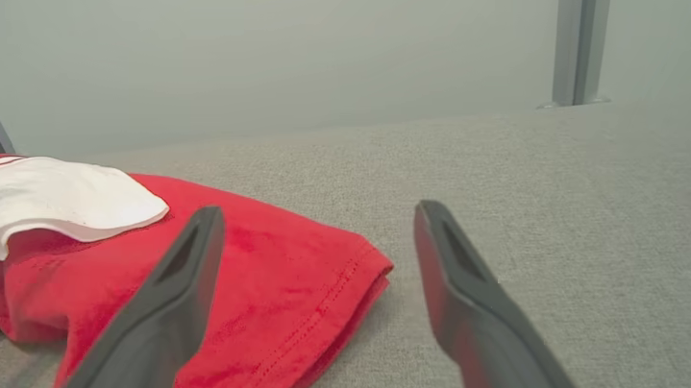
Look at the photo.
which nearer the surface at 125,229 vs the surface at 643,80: The surface at 125,229.
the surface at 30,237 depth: 254mm.
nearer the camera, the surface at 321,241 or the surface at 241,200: The surface at 321,241.
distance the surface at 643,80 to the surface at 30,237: 755mm.
